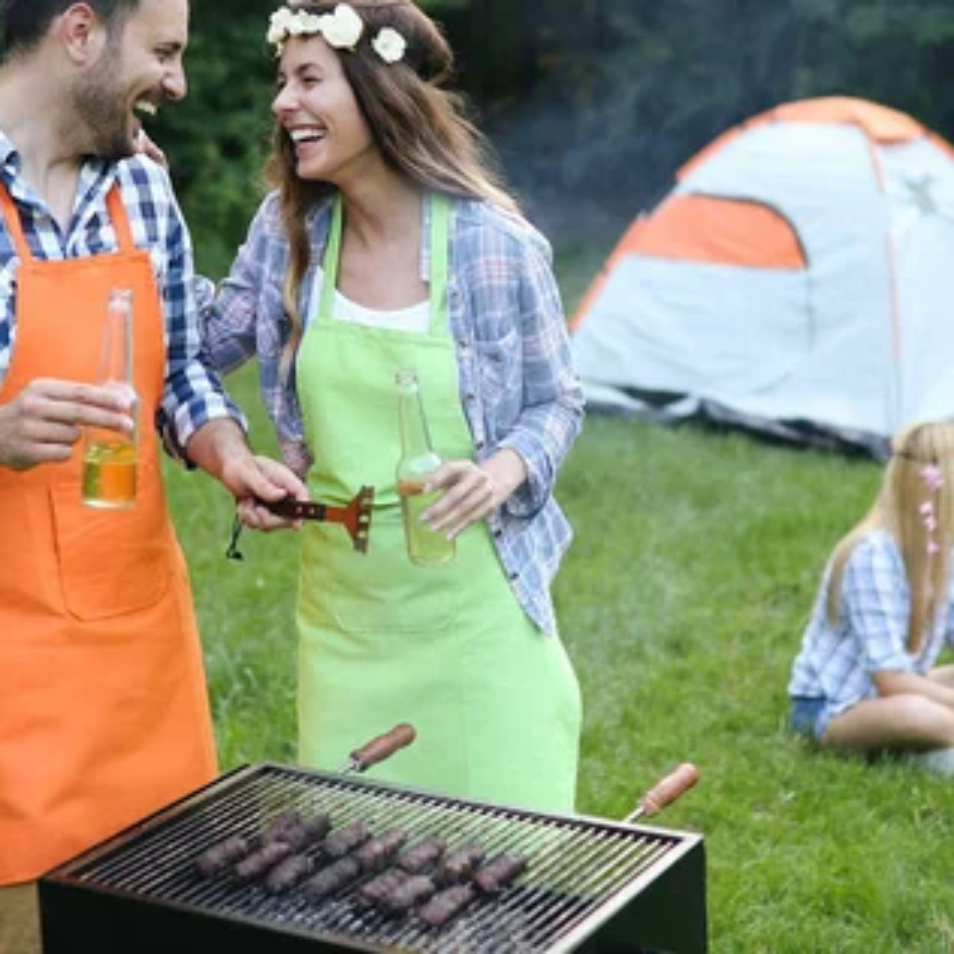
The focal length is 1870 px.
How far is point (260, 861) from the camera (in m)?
2.53
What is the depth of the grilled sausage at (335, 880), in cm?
250.4
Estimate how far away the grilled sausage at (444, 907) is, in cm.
242.0
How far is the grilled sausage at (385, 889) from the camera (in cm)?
245.9
